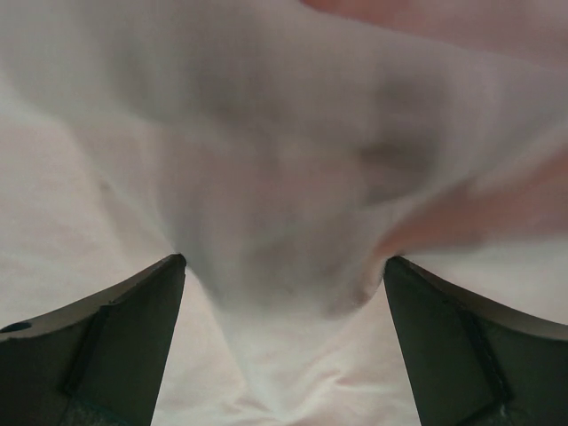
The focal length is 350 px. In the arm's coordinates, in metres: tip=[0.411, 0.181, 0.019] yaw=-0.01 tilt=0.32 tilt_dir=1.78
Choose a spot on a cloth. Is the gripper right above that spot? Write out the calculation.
Cloth: pixel (269, 141)
Spot straight below the gripper: (284, 257)
Error right in the picture ≈ -0.005 m
Error up in the picture ≈ 0.052 m
Picture right, in the arm's axes = (cos(yaw), sin(yaw)) = (cos(-0.01), sin(-0.01)) = (1.000, -0.010)
Picture up, in the arm's axes = (-sin(yaw), cos(yaw)) = (0.010, 1.000)
Move = error right * picture right + error up * picture up = -0.005 * (1.000, -0.010) + 0.052 * (0.010, 1.000) = (-0.004, 0.052) m
Target = tip + move = (0.411, 0.181) + (-0.004, 0.052) = (0.407, 0.233) m
Distance to move = sqrt((-0.004)^2 + 0.052^2) = 0.052 m
Lined up (within 0.02 m)? 0.052 >= 0.02, so no
